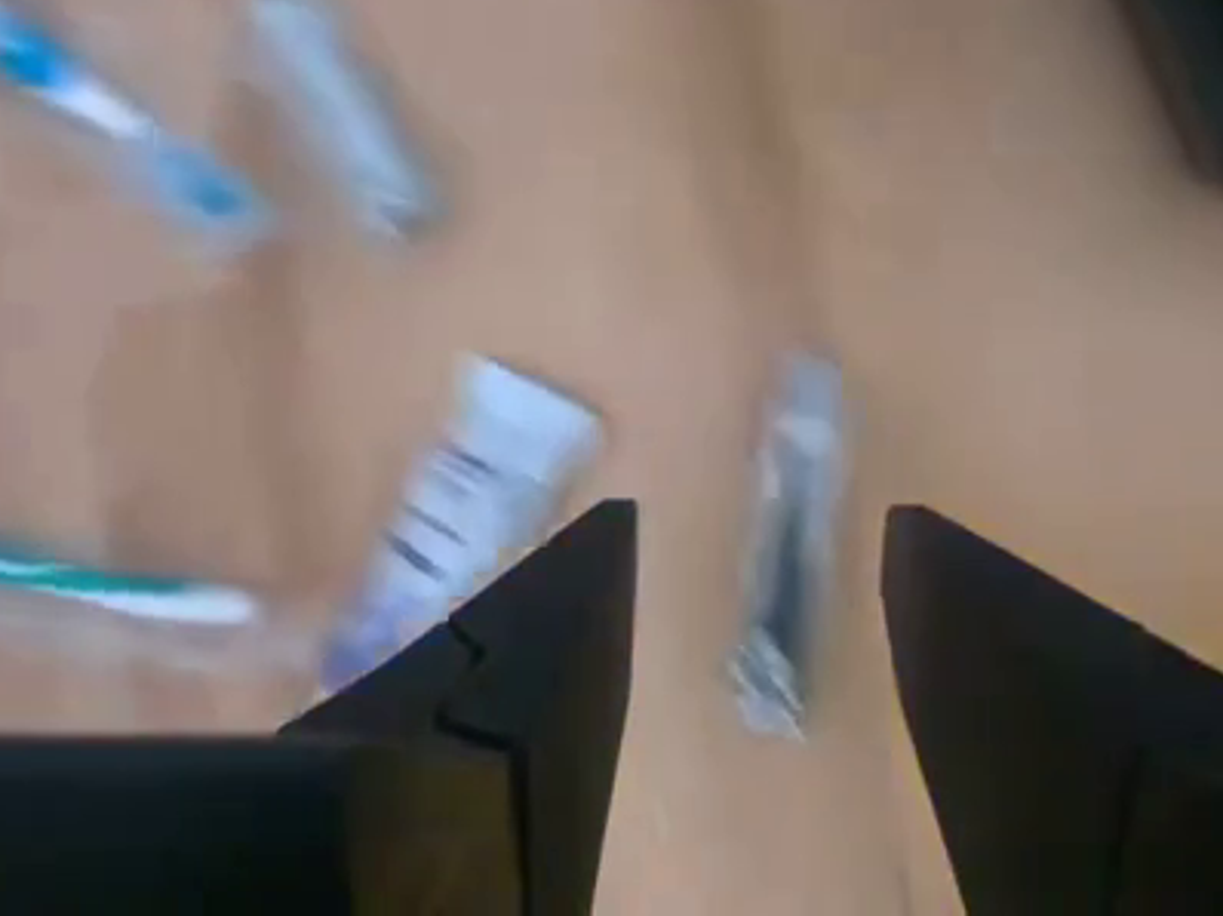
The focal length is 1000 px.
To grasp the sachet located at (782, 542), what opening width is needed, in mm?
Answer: 18mm
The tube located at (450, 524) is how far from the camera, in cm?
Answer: 21.9cm
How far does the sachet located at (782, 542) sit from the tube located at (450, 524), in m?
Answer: 0.073m
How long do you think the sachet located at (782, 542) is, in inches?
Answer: 3.3in
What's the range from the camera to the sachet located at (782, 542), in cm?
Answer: 21.7cm
